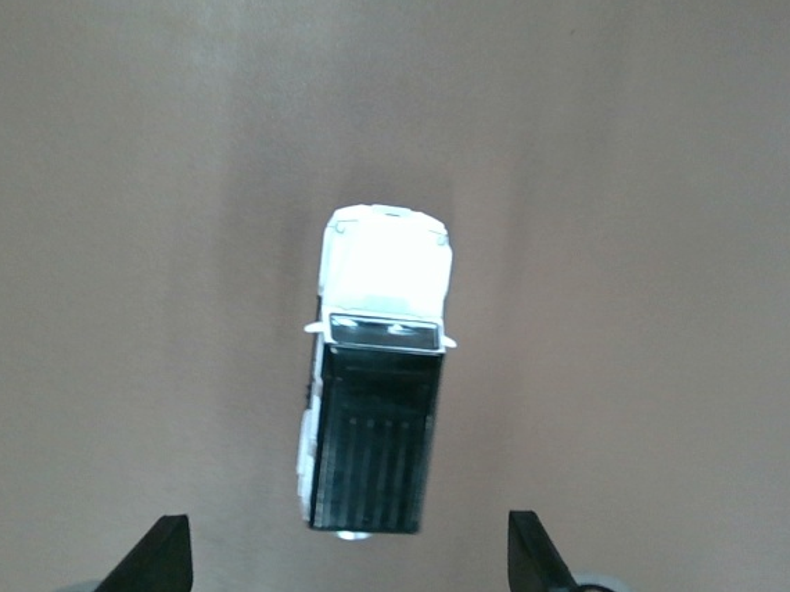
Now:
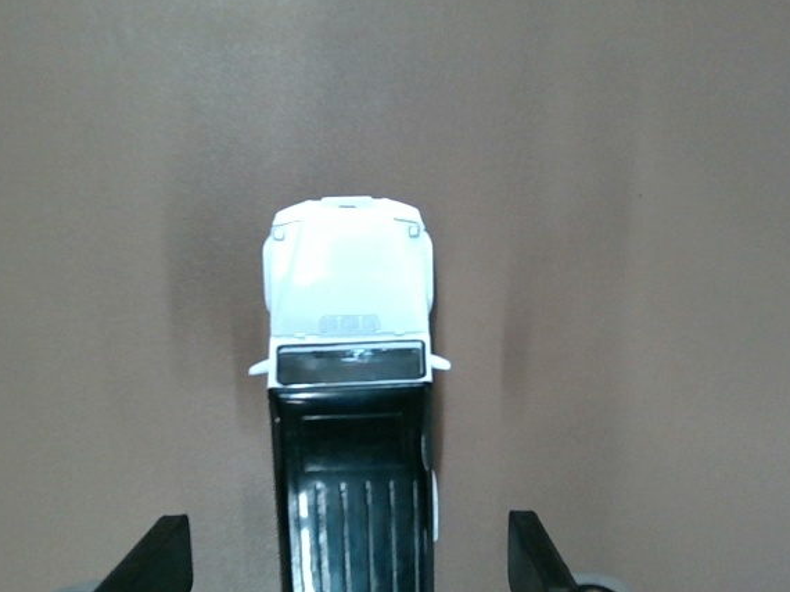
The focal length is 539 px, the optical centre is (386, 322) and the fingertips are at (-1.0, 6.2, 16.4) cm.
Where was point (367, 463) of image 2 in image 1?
[390, 407]
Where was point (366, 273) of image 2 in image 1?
[402, 268]
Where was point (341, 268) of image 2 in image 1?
[384, 261]
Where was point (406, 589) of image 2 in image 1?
[404, 506]
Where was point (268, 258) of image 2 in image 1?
[327, 245]
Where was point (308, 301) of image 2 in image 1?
[356, 283]
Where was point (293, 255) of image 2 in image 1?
[348, 246]
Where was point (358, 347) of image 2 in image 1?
[390, 321]
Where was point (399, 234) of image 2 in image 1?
[430, 242]
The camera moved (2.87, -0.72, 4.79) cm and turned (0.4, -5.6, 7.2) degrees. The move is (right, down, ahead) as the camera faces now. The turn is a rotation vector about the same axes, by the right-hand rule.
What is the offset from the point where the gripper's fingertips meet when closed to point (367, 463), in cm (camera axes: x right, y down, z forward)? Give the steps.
Same point in image 1: (390, 407)
Lens distortion: small
Without the rotation = (390, 407) rotated by (-0.4, 5.6, -7.2) degrees = (454, 407)
Parallax in x = 454 - 367 = 87 px
Pixels from centre = 454 - 386 = 68 px
Depth = (focal length · move right - pixels from centre · move ahead) / parallax = (539 · 2.87 - 68 · 4.79) / 87 = (1546.93 - 325.72) / 87 = 1221.21 / 87 = 14.0 cm
Right of the camera = (x - centre x) · depth / focal length = (367 - 386) · 14.0 / 539 = -0.5 cm
Down from the camera = (y - centre y) · depth / focal length = (463 - 322) · 14.0 / 539 = 3.7 cm
Offset = (right, down, depth) - fingertips = (-0.5, 3.7, 14.0) - (-1.0, 6.2, 16.4) = (0.5, -2.5, -2.4) cm
Would closing now pinch that exact spot? no
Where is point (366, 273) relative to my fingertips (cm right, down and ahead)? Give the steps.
Same point in image 1: (402, 268)
Lens distortion: small
Without the rotation = (402, 268) rotated by (-0.4, 5.6, -7.2) degrees = (448, 267)
Parallax in x = 448 - 366 = 82 px
Pixels from centre = 448 - 386 = 62 px
Depth = (focal length · move right - pixels from centre · move ahead) / parallax = (539 · 2.87 - 62 · 4.79) / 82 = (1546.93 - 296.98) / 82 = 1249.95 / 82 = 15.2 cm
Right of the camera = (x - centre x) · depth / focal length = (366 - 386) · 15.2 / 539 = -0.6 cm
Down from the camera = (y - centre y) · depth / focal length = (273 - 322) · 15.2 / 539 = -1.4 cm
Offset = (right, down, depth) - fingertips = (-0.6, -1.4, 15.2) - (-1.0, 6.2, 16.4) = (0.4, -7.6, -1.2) cm
Would closing now pinch that exact spot? no
